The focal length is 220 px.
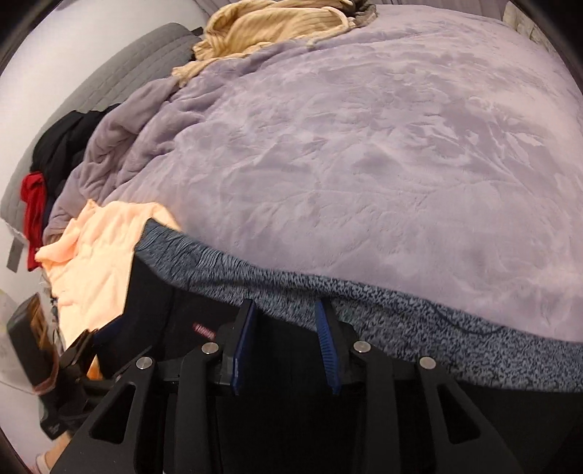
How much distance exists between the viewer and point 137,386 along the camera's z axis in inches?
2.08

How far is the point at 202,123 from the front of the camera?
31.8cm

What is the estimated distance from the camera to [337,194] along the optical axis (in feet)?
0.482

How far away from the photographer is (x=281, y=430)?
0.087 metres

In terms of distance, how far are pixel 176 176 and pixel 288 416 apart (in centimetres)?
30.0

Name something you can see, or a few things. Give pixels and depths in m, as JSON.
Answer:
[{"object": "waistband", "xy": [437, 321], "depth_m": 0.085}, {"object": "lilac blanket", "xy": [364, 145], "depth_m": 0.156}, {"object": "pants", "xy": [291, 419], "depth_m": 0.089}]

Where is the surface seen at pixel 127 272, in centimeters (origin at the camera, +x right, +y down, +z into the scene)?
(-19.0, 3.0, 21.9)

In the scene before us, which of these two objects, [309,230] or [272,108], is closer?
[309,230]

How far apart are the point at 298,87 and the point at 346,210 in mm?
206

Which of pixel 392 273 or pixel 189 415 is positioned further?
pixel 392 273

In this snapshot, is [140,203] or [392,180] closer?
[392,180]

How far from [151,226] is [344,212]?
18.3cm

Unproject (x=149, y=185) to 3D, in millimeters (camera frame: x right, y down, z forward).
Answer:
(-227, -104, 314)

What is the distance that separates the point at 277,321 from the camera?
12.2 cm

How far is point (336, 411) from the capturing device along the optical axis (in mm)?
85

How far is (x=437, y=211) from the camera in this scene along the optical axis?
4.34 inches

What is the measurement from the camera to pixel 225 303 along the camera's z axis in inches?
5.47

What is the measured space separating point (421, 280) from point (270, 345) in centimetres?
8.7
